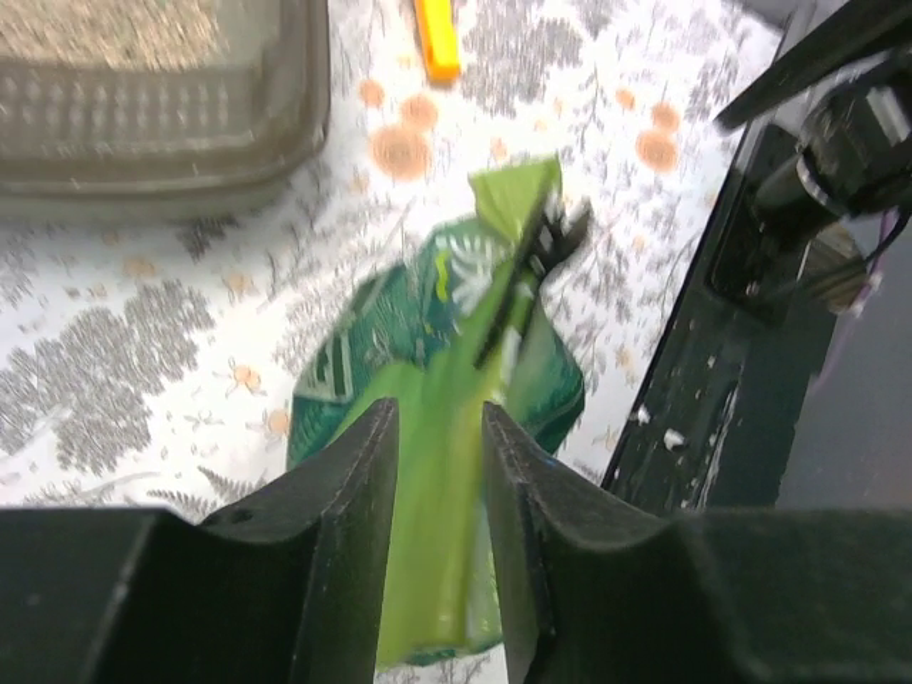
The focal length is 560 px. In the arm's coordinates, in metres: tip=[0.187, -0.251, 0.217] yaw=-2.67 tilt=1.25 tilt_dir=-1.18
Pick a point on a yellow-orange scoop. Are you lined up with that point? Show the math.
Yellow-orange scoop: pixel (432, 27)
Where the gripper would land if lowered vertically: (363, 494)
Gap right in the image ≈ 0.029 m
Gap up in the image ≈ 0.342 m
Image right, in the arm's axes = (cos(yaw), sin(yaw)) = (cos(-2.67), sin(-2.67)) = (-0.891, -0.454)
Image up, in the arm's axes = (-sin(yaw), cos(yaw)) = (0.454, -0.891)
Move = gap right * image right + gap up * image up = 0.029 * (-0.891, -0.454) + 0.342 * (0.454, -0.891) = (0.129, -0.318) m
Target = tip + move = (0.187, -0.251) + (0.129, -0.318) = (0.316, -0.569) m
Length of the move = sqrt(0.129^2 + (-0.318)^2) = 0.343 m
Lined up (within 0.02 m)? 0.343 >= 0.02, so no
